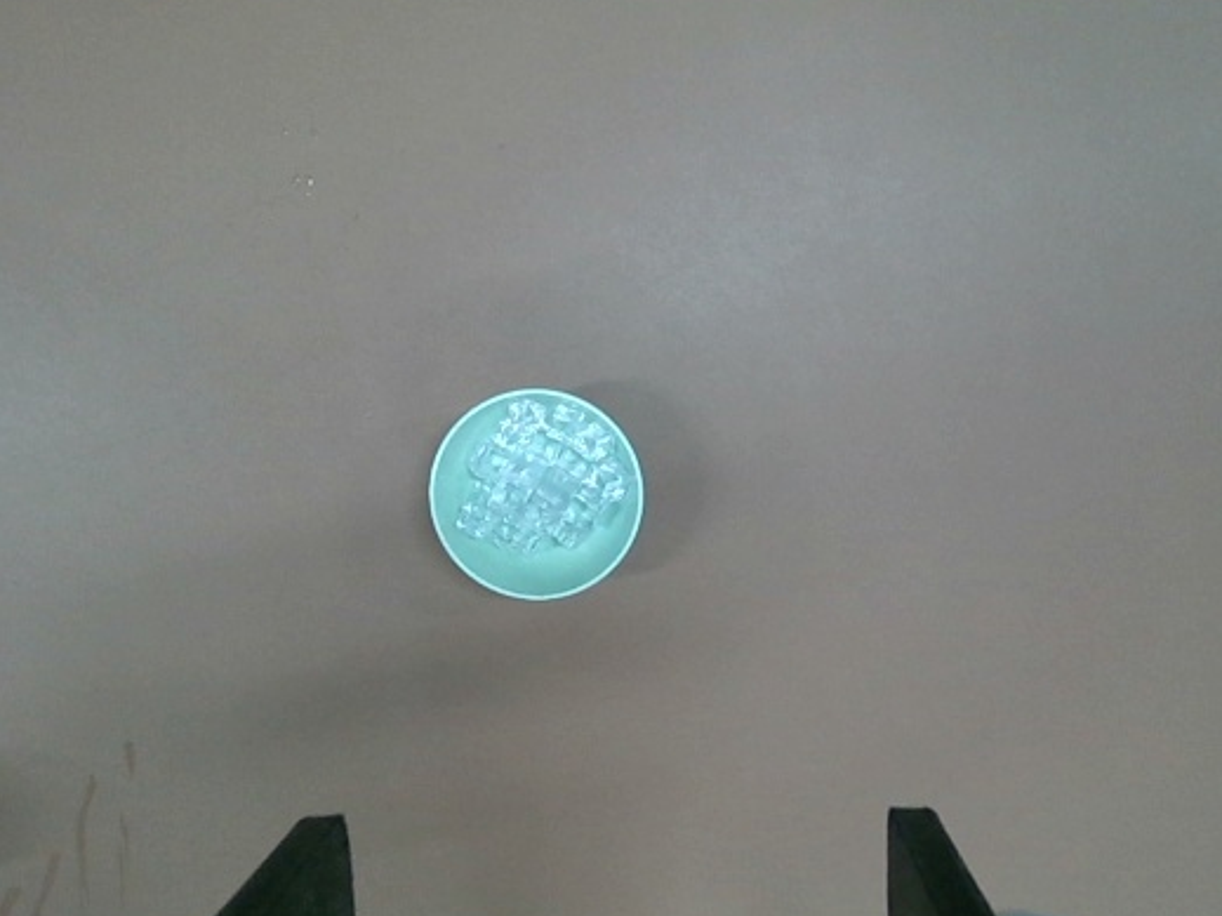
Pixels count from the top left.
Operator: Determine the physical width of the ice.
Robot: 10.4 centimeters
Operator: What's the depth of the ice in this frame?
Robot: 60.0 centimeters
